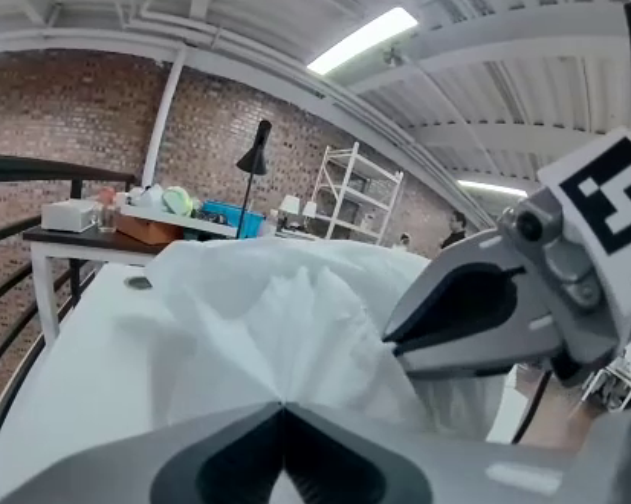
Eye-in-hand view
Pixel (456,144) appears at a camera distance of 3.19 metres.
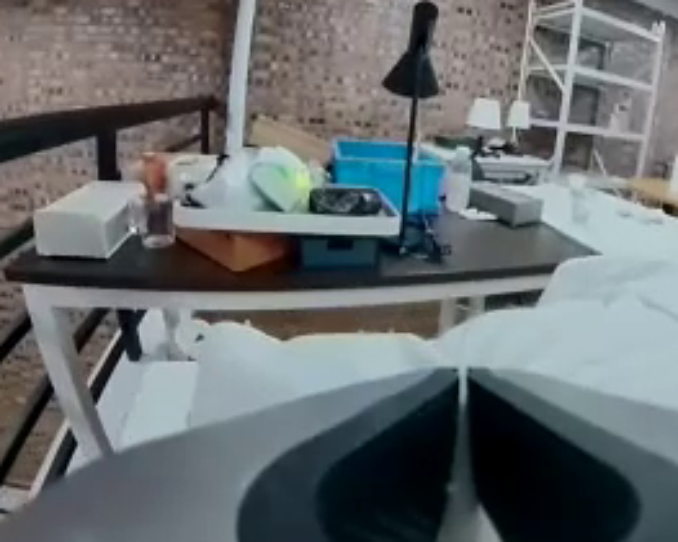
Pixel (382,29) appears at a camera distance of 2.42 metres.
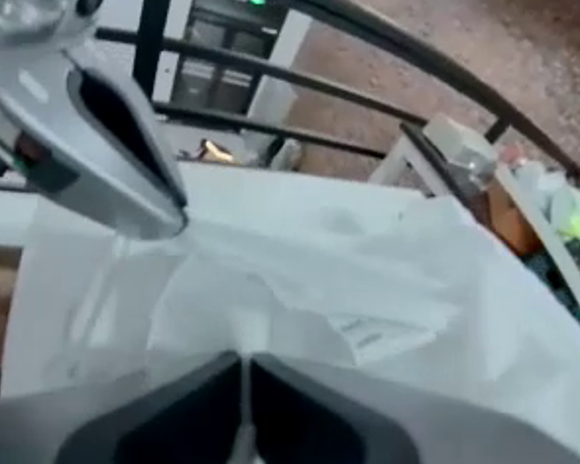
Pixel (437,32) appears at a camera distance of 3.01 metres.
